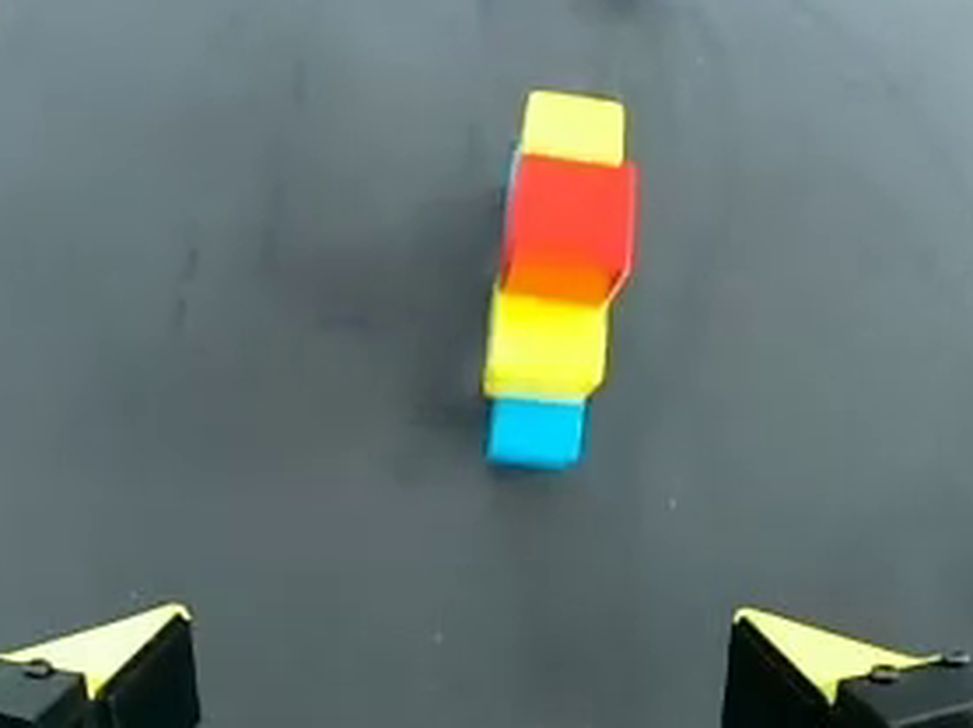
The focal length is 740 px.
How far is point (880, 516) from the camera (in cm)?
28.2
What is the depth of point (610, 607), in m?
0.269
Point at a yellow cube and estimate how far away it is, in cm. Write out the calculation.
Pixel: (544, 344)
Opposite edges: (488, 343), (602, 356)
Apparent span = √((602 - 488)² + (356 - 343)²) = 115 px
Actual span ≈ 3.2 cm
Depth = focal length × actual span / apparent span = 740 × 3.2 / 115 = 20.6 cm
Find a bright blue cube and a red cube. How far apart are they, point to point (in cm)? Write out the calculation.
Bright blue cube: pixel (530, 432), depth ≈ 25.5 cm
Red cube: pixel (568, 239), depth ≈ 18.1 cm
Offset across the image ≈ 5.6 cm
Depth offset = 25.5 - 18.1 = 7.4 cm
Straight-line distance = √(offset across the image² + depth offset²) = √(5.6² + 7.4²) = 9.3 cm
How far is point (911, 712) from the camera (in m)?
0.061
